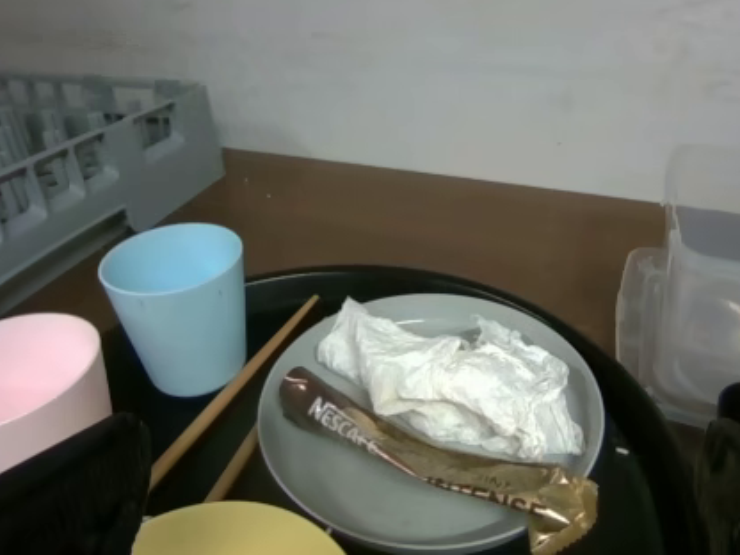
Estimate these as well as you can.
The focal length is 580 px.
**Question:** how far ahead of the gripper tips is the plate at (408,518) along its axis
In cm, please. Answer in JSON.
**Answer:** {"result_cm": 12.1}

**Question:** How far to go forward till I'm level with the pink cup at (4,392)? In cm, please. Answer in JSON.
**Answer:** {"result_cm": 14.1}

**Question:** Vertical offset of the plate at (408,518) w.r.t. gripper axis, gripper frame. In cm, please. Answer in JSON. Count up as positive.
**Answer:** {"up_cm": -16.6}

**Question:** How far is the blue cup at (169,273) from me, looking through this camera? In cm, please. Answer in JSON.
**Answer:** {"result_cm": 35.5}

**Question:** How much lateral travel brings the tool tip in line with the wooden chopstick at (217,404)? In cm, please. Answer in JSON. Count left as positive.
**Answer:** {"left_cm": 11.8}

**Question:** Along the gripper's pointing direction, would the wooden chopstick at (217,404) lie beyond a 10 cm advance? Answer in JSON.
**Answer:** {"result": true}

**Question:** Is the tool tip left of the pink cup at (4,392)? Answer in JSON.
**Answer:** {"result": false}

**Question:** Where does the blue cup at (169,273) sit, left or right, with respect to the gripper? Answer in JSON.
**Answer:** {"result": "left"}

